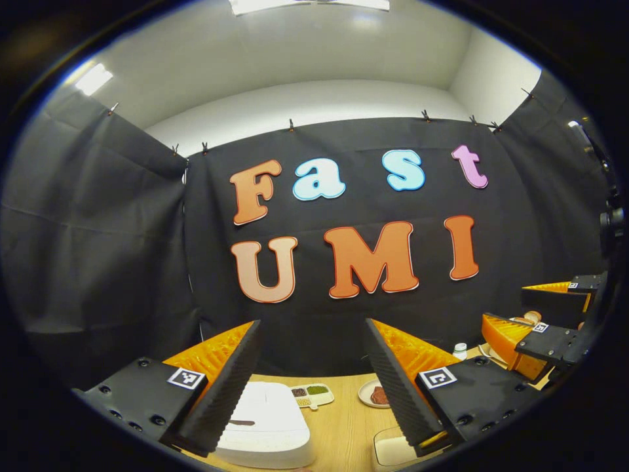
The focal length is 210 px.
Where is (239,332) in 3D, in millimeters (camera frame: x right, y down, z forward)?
(-52, 76, 126)

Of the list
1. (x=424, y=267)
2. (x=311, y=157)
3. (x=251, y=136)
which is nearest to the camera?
(x=424, y=267)

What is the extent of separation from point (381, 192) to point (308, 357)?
0.863 metres

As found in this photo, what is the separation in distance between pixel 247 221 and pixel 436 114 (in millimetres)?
1633

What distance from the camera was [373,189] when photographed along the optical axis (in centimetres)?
84.1

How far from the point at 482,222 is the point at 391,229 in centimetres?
46.0

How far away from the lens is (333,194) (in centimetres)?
87.0

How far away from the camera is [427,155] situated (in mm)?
834

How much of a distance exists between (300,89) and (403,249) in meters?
1.702

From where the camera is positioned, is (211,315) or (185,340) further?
(211,315)

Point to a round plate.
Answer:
(373, 394)

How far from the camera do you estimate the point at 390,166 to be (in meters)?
0.854

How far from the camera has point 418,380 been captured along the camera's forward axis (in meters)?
0.063

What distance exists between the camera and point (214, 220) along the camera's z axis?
977mm

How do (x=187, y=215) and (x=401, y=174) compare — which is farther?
(x=187, y=215)

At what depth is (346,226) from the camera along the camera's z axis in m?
0.823

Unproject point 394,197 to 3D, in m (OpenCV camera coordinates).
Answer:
(0.332, -0.182, 0.816)

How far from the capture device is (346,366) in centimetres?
72.2

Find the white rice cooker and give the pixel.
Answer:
(268, 423)
